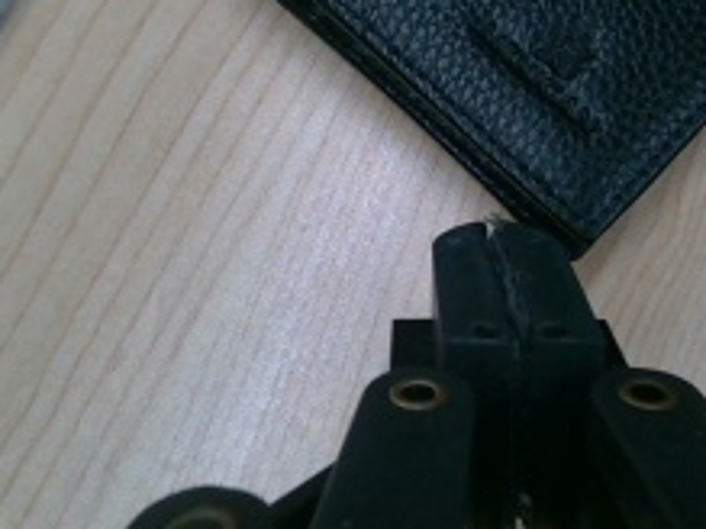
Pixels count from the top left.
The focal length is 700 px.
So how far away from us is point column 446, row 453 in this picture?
0.063 m

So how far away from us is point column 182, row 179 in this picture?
0.136 m

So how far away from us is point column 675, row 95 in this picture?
0.116 m

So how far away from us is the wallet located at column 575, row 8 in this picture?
0.120 m

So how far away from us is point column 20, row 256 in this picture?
0.137 m

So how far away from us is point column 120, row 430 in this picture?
0.129 m

